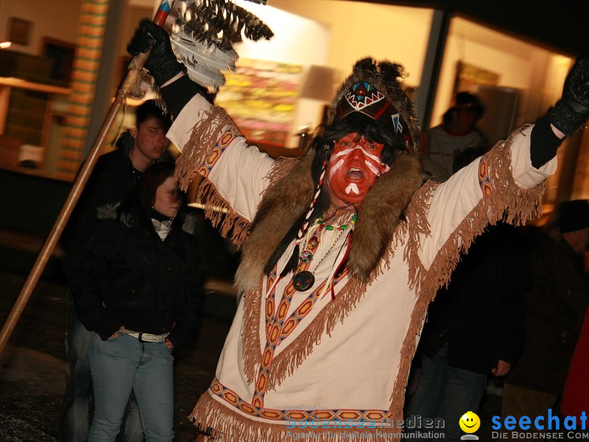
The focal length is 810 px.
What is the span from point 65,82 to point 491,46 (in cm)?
593

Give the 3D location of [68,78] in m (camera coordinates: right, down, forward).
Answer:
(-3.23, -2.04, 11.56)

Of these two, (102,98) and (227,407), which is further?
(102,98)

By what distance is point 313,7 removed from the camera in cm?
1017

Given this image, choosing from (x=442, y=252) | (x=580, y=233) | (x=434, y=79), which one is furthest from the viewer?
(x=434, y=79)

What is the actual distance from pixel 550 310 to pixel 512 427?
0.86 metres

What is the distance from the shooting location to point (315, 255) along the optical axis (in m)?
3.18

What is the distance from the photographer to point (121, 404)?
13.3ft

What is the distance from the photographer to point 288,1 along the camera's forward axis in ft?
33.2

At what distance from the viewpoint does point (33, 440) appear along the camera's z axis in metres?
4.96

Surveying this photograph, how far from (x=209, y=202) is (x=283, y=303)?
577 mm

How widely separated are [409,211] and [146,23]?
1275mm

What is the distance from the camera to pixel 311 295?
3129 millimetres

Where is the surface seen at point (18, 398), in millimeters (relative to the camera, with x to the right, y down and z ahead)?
(-1921, 1234, 5640)

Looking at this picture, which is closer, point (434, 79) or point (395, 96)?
point (395, 96)

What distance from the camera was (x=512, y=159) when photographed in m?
2.78

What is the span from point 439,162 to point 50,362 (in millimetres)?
3779

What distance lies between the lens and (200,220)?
33.5 feet

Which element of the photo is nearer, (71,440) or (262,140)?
(71,440)

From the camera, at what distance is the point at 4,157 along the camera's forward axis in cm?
1189

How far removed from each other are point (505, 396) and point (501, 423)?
0.43 meters

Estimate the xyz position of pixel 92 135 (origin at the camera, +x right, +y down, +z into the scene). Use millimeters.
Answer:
(-2807, -1191, 11234)

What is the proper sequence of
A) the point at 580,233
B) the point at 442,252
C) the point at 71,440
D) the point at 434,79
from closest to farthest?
the point at 442,252 < the point at 71,440 < the point at 580,233 < the point at 434,79
